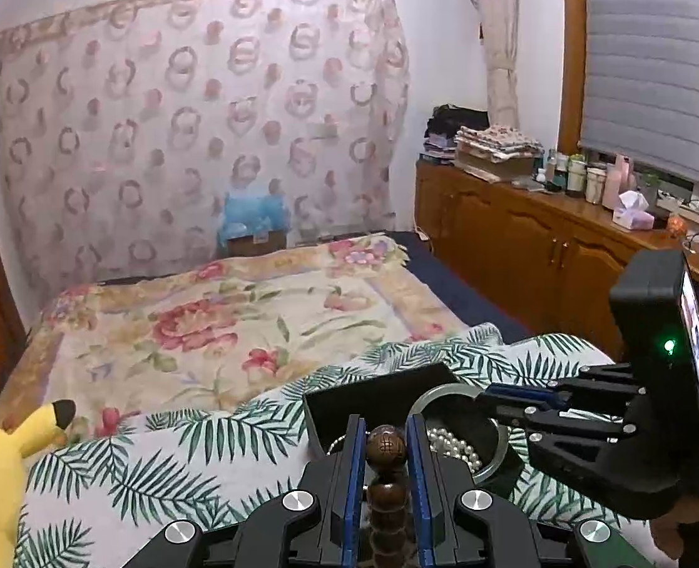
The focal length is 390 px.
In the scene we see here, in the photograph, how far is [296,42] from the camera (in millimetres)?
1727

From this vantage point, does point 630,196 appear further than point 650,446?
Yes

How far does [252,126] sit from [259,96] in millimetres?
165

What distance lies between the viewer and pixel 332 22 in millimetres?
1724

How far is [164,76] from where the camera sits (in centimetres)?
156.3

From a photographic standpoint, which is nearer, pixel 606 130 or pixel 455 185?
pixel 606 130

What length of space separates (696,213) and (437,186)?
1379 mm

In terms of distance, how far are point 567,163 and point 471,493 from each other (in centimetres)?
192.5

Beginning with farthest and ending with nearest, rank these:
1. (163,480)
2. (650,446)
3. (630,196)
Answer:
1. (630,196)
2. (163,480)
3. (650,446)

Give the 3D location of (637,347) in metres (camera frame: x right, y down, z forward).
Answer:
(0.102, 0.020, 0.107)

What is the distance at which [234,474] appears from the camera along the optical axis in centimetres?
28.5

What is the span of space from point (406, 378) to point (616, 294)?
226 mm

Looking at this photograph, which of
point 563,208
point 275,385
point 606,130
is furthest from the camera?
point 606,130

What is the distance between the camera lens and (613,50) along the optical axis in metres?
1.256

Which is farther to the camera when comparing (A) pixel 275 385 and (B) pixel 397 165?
(B) pixel 397 165

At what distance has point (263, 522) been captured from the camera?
0.067 meters

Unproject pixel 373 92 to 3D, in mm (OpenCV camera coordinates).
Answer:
(108, -1061, 1944)

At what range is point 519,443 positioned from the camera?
0.303m

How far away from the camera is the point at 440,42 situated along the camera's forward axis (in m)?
1.937

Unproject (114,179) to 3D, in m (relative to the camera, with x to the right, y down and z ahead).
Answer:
(-1.204, -0.562, 1.657)

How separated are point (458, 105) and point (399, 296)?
156.8cm

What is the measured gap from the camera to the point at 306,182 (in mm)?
2060

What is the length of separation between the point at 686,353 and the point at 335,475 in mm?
121
